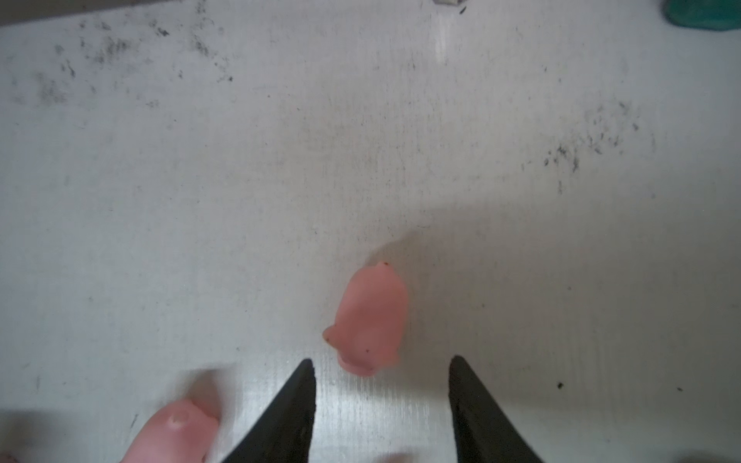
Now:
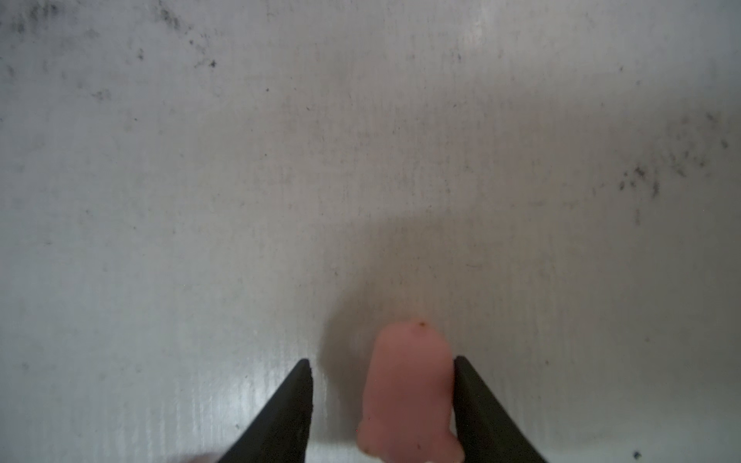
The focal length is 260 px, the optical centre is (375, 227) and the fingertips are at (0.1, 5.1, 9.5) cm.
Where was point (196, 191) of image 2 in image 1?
[215, 171]
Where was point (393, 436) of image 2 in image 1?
[351, 341]
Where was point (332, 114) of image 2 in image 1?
[315, 112]
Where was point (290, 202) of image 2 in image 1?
[282, 178]
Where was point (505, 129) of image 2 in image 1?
[450, 119]
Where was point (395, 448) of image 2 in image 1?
[350, 349]
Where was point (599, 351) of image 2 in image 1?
[526, 297]
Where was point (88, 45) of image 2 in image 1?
[145, 69]
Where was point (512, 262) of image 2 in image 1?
[454, 224]
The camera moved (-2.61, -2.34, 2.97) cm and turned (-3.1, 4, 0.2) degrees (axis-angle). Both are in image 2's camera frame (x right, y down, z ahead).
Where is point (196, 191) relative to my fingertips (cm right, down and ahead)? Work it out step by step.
Match in image 1: (215, 171)
Lens distortion: small
Corrected for the turn = (215, 171) rotated by (3.1, -4, -0.2) degrees = (186, 154)
Shift in y = 154 - 191 = -37 px
Pixels from centre = 154 - 227 = -73 px
Depth = (focal length * move down - pixels from centre * move ahead) / shift = (260 * (-2.34) - (-73) * 2.97) / (-37) = (-608.4 - (-216.81)) / (-37) = -391.59 / (-37) = 10.6 cm
Right of the camera = (x - centre x) * depth / focal length = (196 - 375) * 10.6 / 260 = -7.3 cm
Down from the camera = (y - centre y) * depth / focal length = (191 - 227) * 10.6 / 260 = -1.5 cm
From the fingertips = (right, down, depth) - fingertips = (-7.3, -1.5, 10.6) - (0.1, 5.1, 9.5) = (-7.4, -6.6, 1.1) cm
If I closed now, would that point be between the fingertips? no
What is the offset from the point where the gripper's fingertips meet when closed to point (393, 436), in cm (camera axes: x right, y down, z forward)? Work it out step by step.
Match in image 1: (351, 341)
Lens distortion: small
Corrected for the turn = (351, 341) rotated by (3.1, -4, -0.2) degrees = (334, 326)
Shift in y = 326 - 436 = -110 px
Pixels from centre = 326 - 227 = 99 px
Depth = (focal length * move down - pixels from centre * move ahead) / shift = (260 * (-2.34) - 99 * 2.97) / (-110) = (-608.4 - 294.03) / (-110) = -902.43 / (-110) = 8.2 cm
Right of the camera: about 0.5 cm
Down from the camera: about 6.2 cm
From the fingertips = (right, down, depth) - fingertips = (0.5, 6.2, 8.2) - (0.1, 5.1, 9.5) = (0.4, 1.1, -1.3) cm
If I closed now, would that point be between the fingertips? yes
